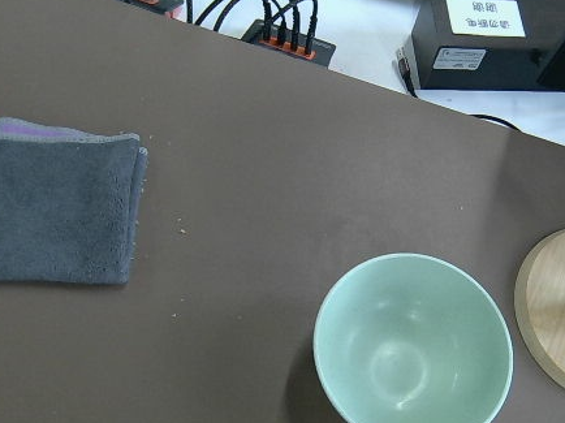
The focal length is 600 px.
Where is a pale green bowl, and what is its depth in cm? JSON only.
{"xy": [413, 358], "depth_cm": 44.0}
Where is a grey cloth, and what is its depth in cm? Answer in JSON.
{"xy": [48, 195], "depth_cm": 44.6}
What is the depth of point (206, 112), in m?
0.50
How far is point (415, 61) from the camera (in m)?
0.68
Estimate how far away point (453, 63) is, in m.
0.64
